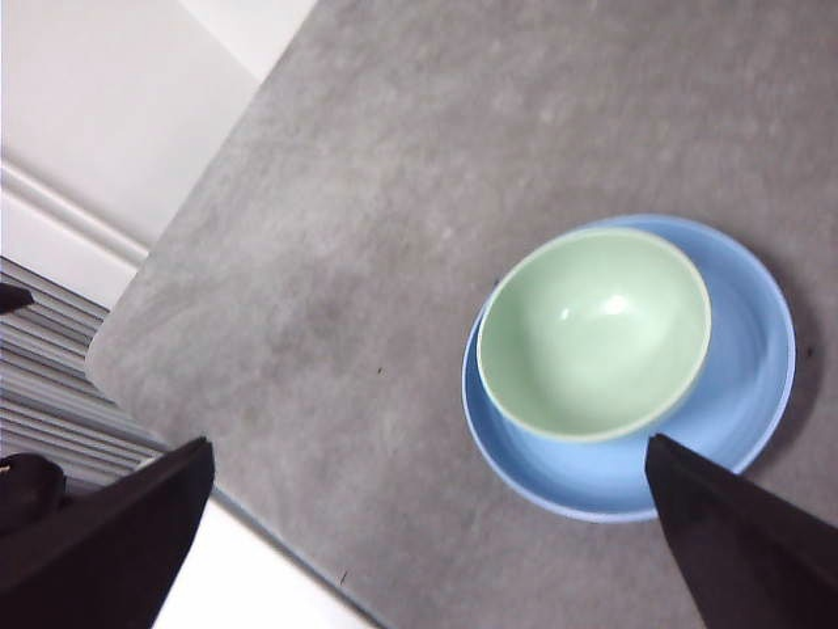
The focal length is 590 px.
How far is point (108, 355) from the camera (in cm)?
73.9
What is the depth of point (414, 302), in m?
0.50
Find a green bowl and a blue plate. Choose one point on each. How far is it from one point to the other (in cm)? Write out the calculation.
Green bowl: pixel (595, 334), depth ≈ 39.9 cm
Blue plate: pixel (583, 481), depth ≈ 35.6 cm
Gap across the image ≈ 8.9 cm
Depth gap = 39.9 - 35.6 = 4.3 cm
Straight-line distance = √(gap across the image² + depth gap²) = √(8.9² + 4.3²) = 9.9 cm
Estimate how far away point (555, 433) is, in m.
0.34
